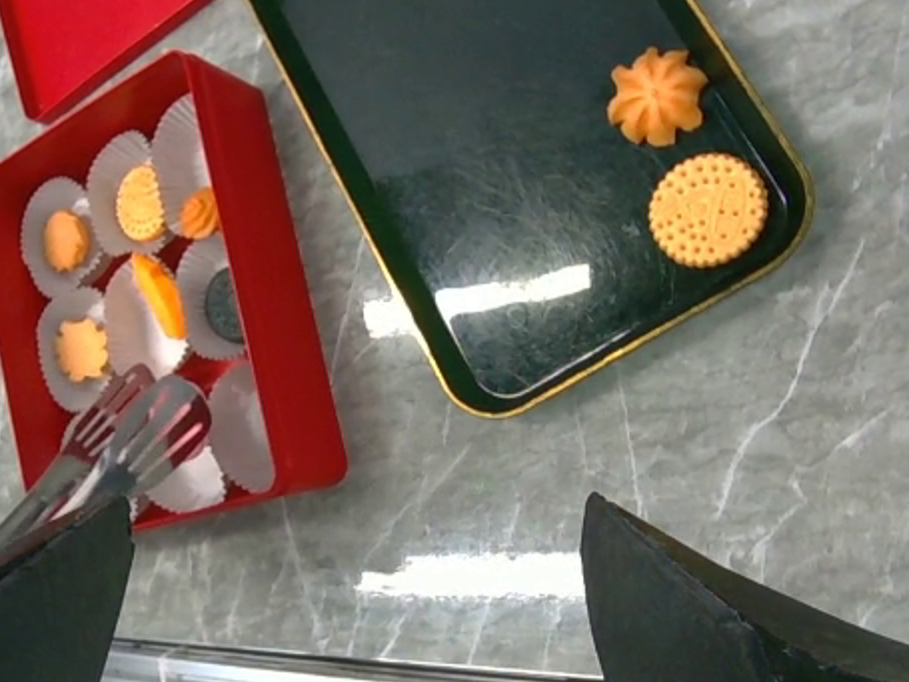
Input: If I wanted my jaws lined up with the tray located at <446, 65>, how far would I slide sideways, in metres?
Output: Should be 0.038 metres to the right.
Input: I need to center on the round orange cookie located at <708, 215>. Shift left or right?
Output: Pretty sure it's right.
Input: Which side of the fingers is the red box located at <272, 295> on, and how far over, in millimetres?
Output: Around 54 millimetres to the left.
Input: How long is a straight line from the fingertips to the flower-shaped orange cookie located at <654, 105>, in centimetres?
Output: That's about 28.4 centimetres.
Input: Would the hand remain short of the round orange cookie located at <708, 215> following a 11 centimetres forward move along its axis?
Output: yes
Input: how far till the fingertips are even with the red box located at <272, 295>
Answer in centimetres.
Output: Estimated 24.3 centimetres.
